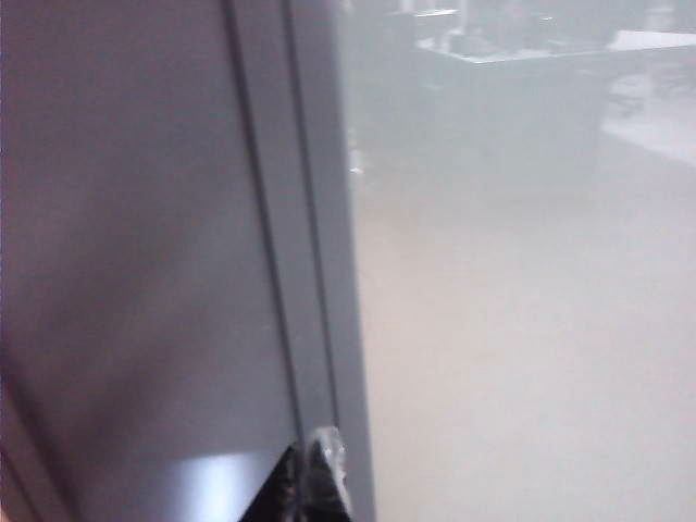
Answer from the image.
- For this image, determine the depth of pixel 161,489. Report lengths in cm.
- 42.4 cm
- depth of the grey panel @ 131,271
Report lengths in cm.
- 33.4 cm
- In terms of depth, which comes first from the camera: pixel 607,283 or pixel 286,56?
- Pixel 286,56
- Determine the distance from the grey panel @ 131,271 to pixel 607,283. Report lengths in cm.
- 34.9 cm
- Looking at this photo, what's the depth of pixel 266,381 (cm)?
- 38.0 cm
